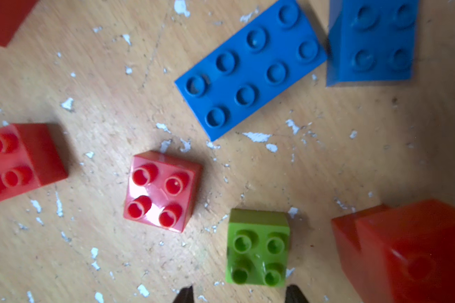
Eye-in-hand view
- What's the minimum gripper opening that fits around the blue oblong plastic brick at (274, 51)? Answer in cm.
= 3.1
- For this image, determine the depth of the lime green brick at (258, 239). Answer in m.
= 0.119
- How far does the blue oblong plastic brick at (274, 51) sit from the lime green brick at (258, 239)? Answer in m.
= 0.083
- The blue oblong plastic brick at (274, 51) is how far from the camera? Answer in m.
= 0.104
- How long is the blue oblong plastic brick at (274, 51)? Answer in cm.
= 6.2
